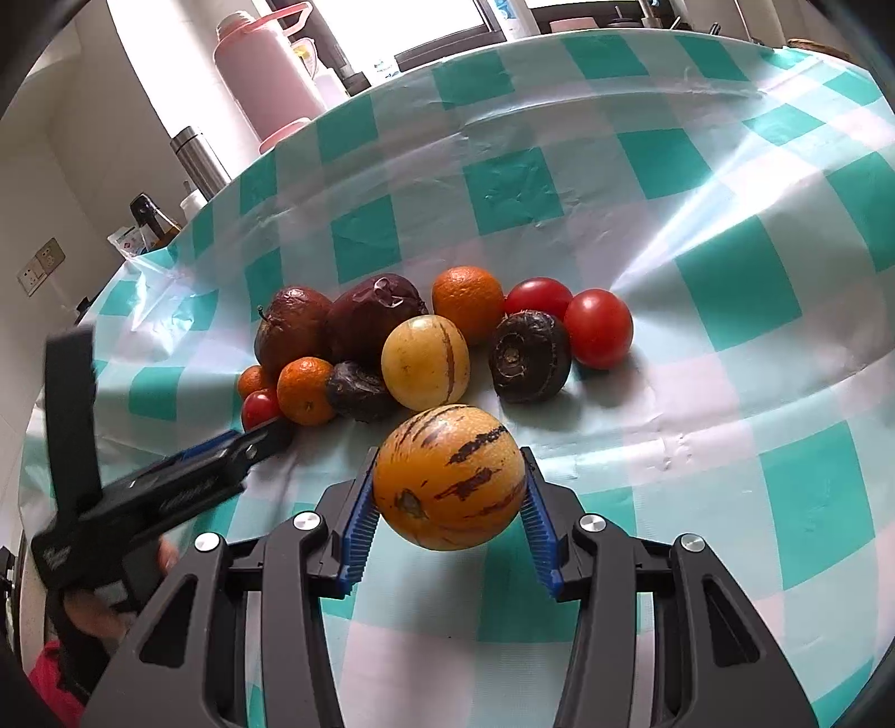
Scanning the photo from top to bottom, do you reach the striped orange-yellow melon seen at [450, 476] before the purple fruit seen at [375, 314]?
No.
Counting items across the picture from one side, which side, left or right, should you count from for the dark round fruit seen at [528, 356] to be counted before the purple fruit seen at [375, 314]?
Right.
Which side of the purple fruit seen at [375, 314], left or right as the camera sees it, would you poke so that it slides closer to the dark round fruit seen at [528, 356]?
Left.
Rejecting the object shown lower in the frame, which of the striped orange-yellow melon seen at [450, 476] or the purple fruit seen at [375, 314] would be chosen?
The purple fruit.
